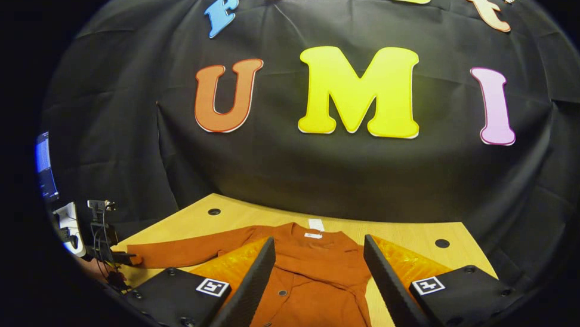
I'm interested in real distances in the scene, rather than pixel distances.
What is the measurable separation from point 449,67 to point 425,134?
288 millimetres

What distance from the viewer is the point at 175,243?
0.491 meters

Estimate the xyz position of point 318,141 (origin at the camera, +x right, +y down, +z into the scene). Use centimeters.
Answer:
(8.7, -7.7, 58.2)

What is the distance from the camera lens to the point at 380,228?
0.590 m

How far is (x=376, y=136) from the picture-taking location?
51.6cm

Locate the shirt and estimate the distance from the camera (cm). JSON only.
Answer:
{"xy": [310, 299], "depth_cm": 32.0}

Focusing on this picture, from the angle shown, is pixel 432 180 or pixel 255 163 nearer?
pixel 432 180

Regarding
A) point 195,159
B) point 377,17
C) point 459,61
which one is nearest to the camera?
point 459,61

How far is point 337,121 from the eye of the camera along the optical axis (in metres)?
0.548

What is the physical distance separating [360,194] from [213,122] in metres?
0.626

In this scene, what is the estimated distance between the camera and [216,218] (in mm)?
685

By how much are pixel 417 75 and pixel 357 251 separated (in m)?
0.635

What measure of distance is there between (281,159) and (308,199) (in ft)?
0.632

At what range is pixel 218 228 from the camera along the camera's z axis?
62.2cm

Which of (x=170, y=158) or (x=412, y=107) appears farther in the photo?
(x=170, y=158)

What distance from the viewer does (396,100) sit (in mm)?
469

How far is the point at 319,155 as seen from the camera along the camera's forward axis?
58.9 cm

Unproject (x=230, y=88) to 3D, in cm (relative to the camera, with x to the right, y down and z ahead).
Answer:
(-23.6, -31.4, 65.5)
